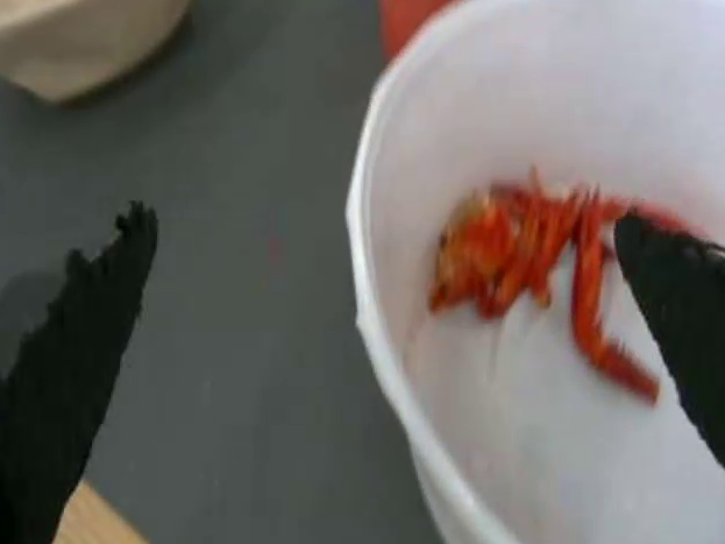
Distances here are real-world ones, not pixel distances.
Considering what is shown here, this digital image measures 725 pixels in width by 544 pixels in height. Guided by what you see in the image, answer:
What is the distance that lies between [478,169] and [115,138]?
0.729ft

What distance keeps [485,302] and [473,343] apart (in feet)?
0.052

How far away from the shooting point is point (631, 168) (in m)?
0.285

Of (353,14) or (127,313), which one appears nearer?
(127,313)

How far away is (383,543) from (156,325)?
0.444ft

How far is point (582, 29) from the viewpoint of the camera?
259 millimetres

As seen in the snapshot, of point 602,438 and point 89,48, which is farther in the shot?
point 89,48

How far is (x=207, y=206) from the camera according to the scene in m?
0.315

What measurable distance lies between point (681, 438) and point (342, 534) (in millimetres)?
145

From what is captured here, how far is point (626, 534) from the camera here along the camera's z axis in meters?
0.226

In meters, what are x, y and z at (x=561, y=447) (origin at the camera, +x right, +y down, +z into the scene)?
(0.083, 0.055, 0.243)

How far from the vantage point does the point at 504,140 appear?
277 millimetres

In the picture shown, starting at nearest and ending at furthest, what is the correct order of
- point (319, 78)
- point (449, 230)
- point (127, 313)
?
point (127, 313) → point (449, 230) → point (319, 78)

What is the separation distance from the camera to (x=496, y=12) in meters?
0.245

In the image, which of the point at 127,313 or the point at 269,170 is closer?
the point at 127,313

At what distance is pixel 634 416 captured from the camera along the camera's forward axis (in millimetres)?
249

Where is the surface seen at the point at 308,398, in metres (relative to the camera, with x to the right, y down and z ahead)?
(-0.024, 0.043, 0.257)

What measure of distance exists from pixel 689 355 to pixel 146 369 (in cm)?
23.0

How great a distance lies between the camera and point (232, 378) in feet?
0.863

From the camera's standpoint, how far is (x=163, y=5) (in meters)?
0.348

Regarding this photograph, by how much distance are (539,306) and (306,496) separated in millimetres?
126

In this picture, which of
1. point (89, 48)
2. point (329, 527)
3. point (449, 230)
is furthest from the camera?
point (89, 48)

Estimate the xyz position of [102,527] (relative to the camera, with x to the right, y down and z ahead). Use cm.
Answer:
(-10.6, 7.8, 23.2)
